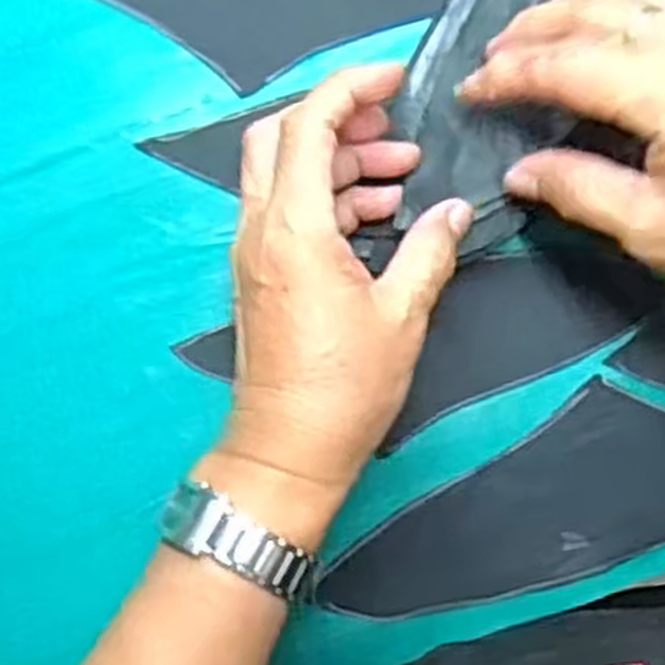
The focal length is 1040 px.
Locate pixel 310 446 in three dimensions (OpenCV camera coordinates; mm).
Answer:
(-7, 37, 337)

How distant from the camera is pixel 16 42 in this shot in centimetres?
42.4

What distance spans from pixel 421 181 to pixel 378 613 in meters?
0.18

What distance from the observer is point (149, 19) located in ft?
1.38

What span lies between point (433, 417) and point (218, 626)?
0.15m

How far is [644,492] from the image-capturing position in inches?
17.30

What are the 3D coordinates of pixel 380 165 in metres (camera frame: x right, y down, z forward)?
(0.017, -0.061, 0.391)

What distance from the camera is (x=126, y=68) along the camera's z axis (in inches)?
16.63

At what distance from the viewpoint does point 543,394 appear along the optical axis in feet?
1.44

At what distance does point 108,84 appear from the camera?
1.393 feet

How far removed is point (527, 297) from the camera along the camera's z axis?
0.43 metres

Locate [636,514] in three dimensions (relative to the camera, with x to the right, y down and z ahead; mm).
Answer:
(126, 76, 440)

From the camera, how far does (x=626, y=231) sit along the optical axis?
13.36 inches

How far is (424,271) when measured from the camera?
0.36 meters
